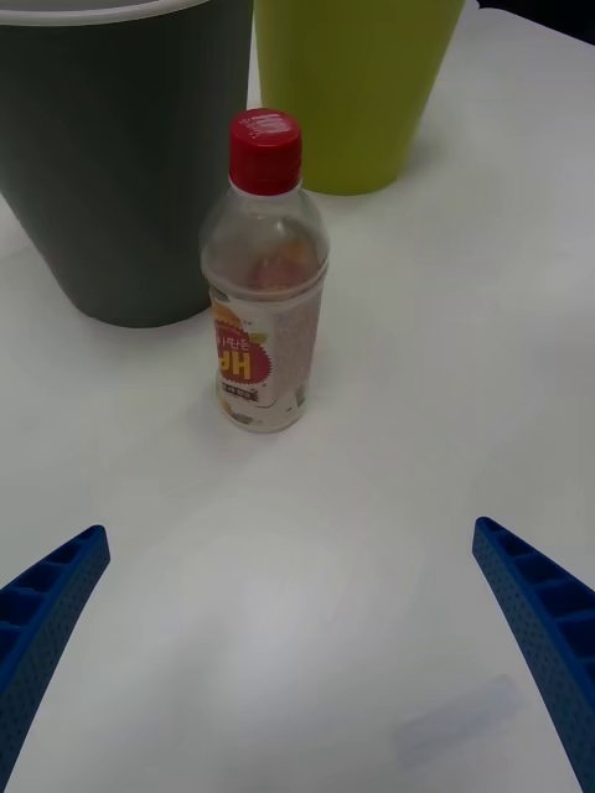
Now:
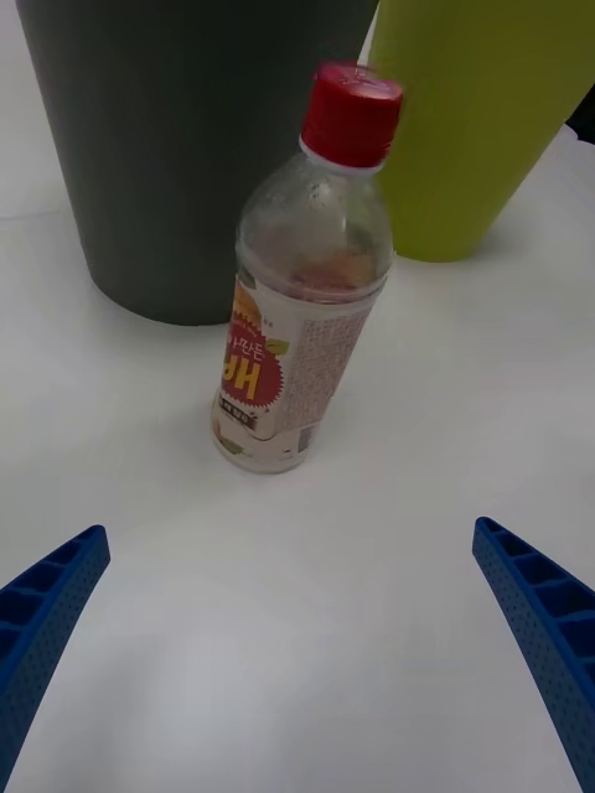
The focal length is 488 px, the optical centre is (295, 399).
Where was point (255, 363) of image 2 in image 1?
[245, 353]
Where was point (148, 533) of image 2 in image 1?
[200, 505]
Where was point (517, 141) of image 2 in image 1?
[412, 65]
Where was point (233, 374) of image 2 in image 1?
[229, 365]
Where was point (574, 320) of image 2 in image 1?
[506, 210]
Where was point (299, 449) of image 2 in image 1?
[298, 404]
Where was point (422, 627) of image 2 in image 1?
[431, 512]
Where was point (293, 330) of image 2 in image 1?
[267, 323]
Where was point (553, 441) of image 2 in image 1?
[507, 330]
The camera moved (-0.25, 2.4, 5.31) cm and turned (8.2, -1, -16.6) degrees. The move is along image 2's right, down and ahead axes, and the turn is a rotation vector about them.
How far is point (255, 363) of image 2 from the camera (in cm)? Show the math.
In image 1: (245, 353)
Lens distortion: small
Corrected for the turn = (245, 353) rotated by (-8.2, 1, 16.6) degrees = (259, 411)
Shift in y = 411 - 363 = 48 px
Pixels from centre = 411 - 399 = 12 px
Depth = (focal length × move down - pixels from centre × move ahead) / shift = (488 × 2.4 - 12 × 5.31) / 48 = (1171.2 - 63.72) / 48 = 1107.48 / 48 = 23.1 cm
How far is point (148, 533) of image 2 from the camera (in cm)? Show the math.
In image 1: (200, 505)
Lens distortion: small
Corrected for the turn = (200, 505) rotated by (-8.2, 1, 16.6) degrees = (168, 547)
Shift in x = 168 - 148 = 20 px
Pixels from centre = 168 - 295 = -127 px
Depth = (focal length × move right - pixels from centre × move ahead) / shift = (488 × (-0.25) - (-127) × 5.31) / 20 = (-122 - (-674.37)) / 20 = 552.37 / 20 = 27.6 cm
